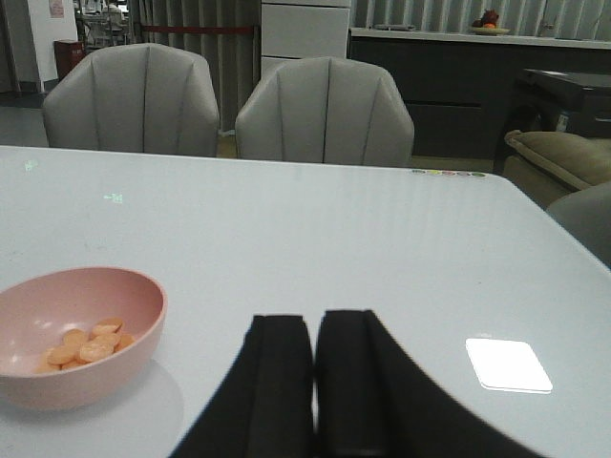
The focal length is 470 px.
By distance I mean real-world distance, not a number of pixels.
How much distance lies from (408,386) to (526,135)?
1.717 meters

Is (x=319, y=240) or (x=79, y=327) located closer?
(x=79, y=327)

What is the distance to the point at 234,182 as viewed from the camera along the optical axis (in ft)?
2.620

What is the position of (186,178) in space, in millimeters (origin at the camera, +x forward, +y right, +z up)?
(802, -198, 67)

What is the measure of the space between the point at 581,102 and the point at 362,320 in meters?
1.812

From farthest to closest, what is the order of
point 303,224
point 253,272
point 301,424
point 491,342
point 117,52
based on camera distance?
point 117,52 → point 303,224 → point 253,272 → point 491,342 → point 301,424

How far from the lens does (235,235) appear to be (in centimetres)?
61.2

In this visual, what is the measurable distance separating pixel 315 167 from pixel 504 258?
41.4 cm

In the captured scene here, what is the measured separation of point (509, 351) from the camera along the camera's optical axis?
0.421m

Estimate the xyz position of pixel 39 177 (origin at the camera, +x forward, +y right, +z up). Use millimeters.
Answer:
(773, -428, 65)

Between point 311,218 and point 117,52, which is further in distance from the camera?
point 117,52

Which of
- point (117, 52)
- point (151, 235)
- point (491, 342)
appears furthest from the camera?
point (117, 52)

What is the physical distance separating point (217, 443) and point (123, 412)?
0.307 meters

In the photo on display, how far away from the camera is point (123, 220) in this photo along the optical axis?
2.084ft

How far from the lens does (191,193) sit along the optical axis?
2.433 ft

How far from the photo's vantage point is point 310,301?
475 mm

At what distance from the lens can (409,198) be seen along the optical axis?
0.765 metres

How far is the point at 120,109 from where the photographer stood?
136.4 centimetres

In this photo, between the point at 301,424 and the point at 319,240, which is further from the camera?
the point at 319,240

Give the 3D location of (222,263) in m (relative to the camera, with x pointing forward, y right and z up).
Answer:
(0.538, -0.091, -0.053)

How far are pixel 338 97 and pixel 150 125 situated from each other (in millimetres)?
554

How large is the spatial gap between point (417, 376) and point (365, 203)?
2.161 ft

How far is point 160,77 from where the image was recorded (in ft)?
4.449
